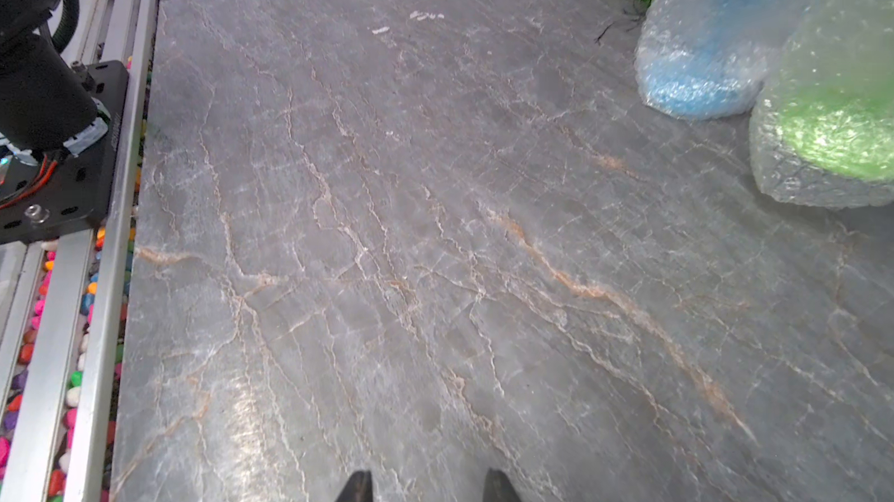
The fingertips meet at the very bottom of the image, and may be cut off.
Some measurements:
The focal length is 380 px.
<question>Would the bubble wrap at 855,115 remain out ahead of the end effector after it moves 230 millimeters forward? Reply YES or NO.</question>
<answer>NO</answer>
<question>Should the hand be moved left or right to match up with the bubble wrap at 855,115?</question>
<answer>Right</answer>
